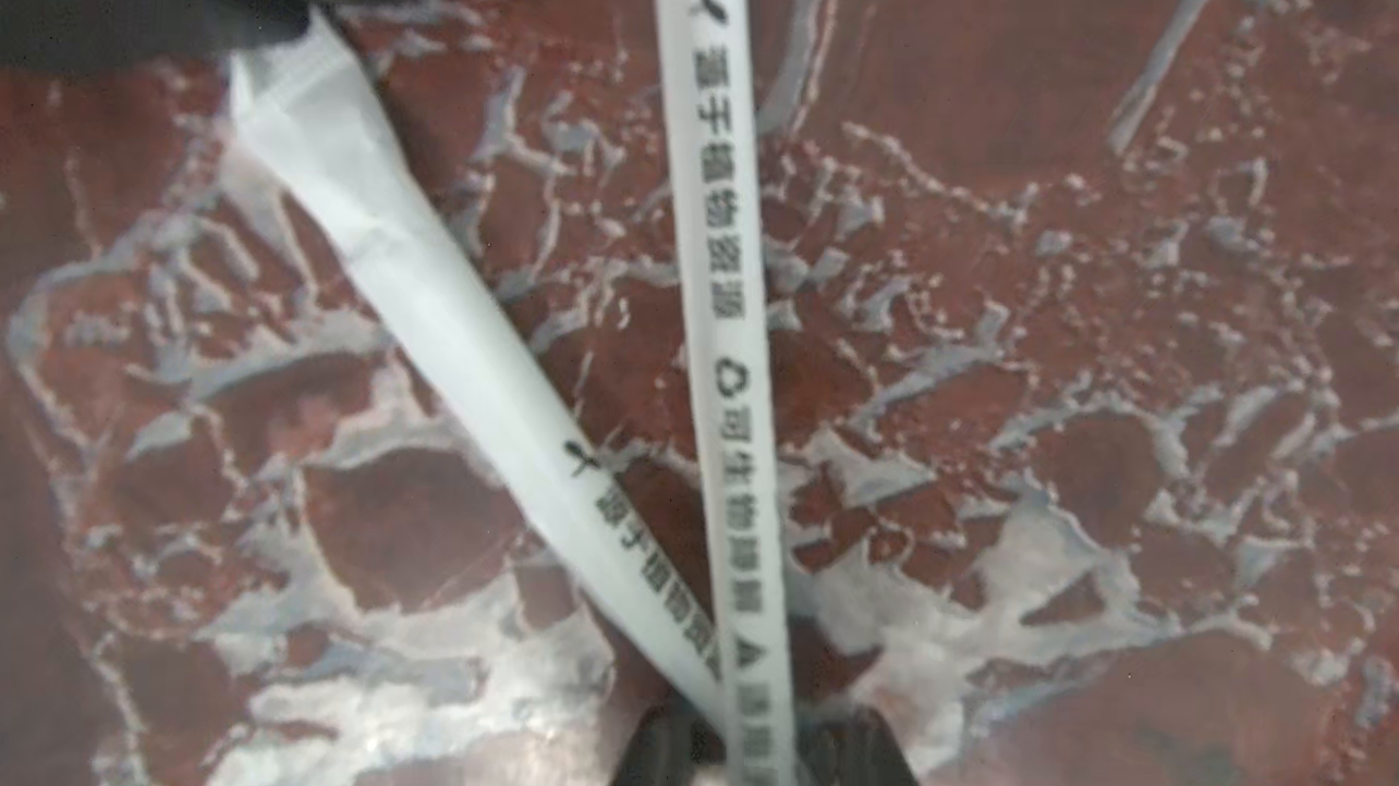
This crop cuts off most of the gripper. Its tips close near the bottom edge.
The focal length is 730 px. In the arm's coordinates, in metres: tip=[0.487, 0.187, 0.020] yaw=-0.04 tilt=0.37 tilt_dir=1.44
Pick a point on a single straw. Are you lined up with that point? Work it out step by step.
Single straw: at (727, 253)
Where the gripper would land: (768, 747)
Error right in the image: about -0.005 m
Error up in the image: about 0.060 m
Image right, in the arm's axes = (cos(yaw), sin(yaw)) = (cos(-0.04), sin(-0.04)) = (0.999, -0.040)
Image up, in the arm's axes = (-sin(yaw), cos(yaw)) = (0.040, 0.999)
Move = error right * image right + error up * image up = -0.005 * (0.999, -0.040) + 0.060 * (0.040, 0.999) = (-0.003, 0.060) m
New position = tip + move = (0.487, 0.187) + (-0.003, 0.060) = (0.484, 0.247) m
Length of the move = sqrt((-0.003)^2 + 0.060^2) = 0.060 m
Lined up (within 0.02 m)? 0.060 >= 0.02, so no
